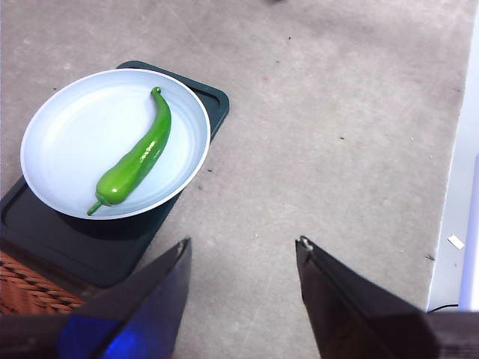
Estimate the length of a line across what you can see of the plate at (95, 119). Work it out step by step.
Actual size ≈ 19.1 cm
Opposite edges: (22, 167), (208, 120)
Size in pixels = sqrt((208 - 22)^2 + (167 - 120)^2) = 192 px
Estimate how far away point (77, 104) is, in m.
0.41
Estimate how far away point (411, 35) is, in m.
0.51
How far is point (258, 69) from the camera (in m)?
0.47
